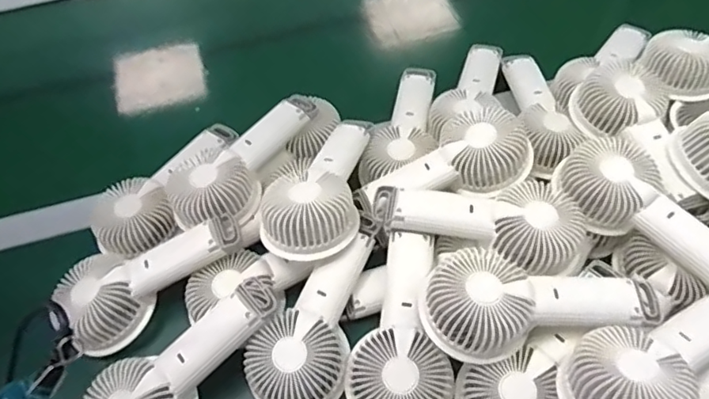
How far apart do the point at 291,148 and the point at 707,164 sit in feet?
1.308

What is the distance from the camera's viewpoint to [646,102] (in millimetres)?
523

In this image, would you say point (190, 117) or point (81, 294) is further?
point (190, 117)

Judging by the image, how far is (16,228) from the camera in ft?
1.853

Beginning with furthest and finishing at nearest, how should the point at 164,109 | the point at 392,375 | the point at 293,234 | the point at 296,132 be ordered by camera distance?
1. the point at 164,109
2. the point at 296,132
3. the point at 293,234
4. the point at 392,375

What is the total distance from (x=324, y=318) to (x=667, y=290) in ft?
0.960

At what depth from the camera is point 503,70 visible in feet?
2.143

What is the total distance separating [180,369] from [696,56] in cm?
59.6

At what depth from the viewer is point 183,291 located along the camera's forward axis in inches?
19.35

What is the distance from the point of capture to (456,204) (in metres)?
0.474

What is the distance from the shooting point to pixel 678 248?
0.454 m

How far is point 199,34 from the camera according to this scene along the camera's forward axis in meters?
0.773

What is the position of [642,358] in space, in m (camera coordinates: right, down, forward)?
(0.203, 0.112, 0.380)

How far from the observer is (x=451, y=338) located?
1.377 ft

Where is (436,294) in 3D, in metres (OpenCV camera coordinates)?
(0.065, 0.076, 0.428)

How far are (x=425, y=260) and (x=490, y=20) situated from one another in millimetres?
477

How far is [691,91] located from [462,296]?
0.373 m

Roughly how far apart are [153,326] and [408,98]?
0.356 metres

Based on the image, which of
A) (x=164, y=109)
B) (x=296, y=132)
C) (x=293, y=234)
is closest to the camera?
(x=293, y=234)

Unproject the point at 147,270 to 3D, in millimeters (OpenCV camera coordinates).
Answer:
(-183, 63, 477)

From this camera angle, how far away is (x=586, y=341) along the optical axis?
0.398 metres

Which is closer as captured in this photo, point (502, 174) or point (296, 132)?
point (502, 174)

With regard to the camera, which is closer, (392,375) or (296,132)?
(392,375)
